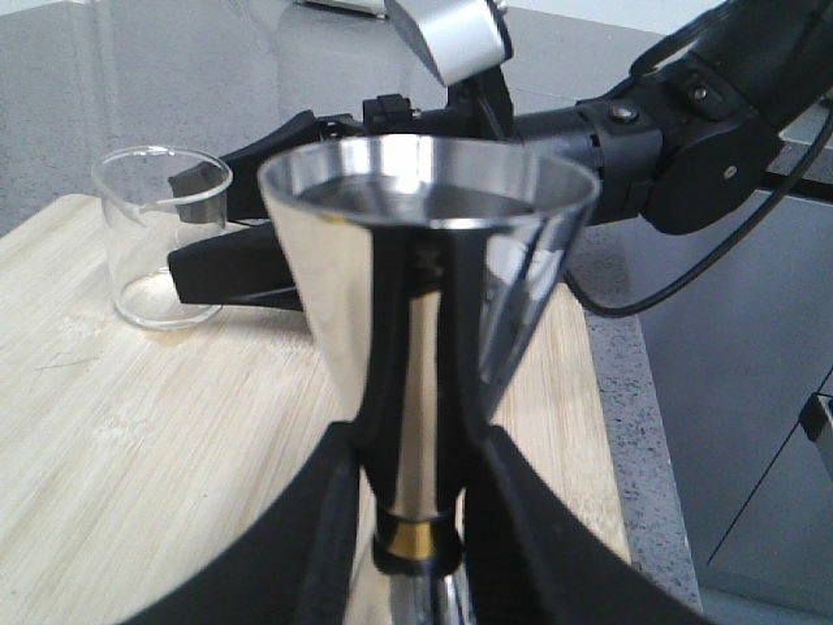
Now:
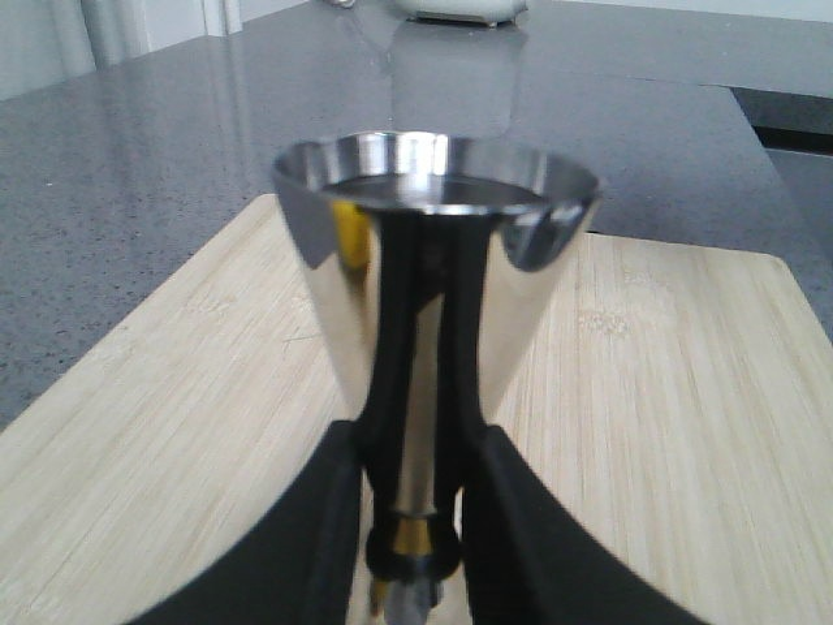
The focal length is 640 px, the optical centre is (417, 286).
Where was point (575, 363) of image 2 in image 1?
hidden
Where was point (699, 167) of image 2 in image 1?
hidden
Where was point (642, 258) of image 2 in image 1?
hidden
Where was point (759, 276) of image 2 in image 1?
[552, 307]
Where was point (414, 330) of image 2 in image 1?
moved
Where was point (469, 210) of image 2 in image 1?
moved
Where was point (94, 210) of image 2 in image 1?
out of view
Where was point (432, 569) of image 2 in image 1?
moved
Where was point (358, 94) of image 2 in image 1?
[221, 81]
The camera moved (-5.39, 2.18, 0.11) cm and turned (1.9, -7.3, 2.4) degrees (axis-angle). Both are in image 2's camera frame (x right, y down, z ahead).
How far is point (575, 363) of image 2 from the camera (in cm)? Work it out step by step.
Match in image 1: hidden, so can't triangulate
Depth by eye ≈ 24.2 cm
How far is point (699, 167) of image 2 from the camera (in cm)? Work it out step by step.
Match in image 1: hidden, so can't triangulate
Depth by eye ≈ 48.6 cm
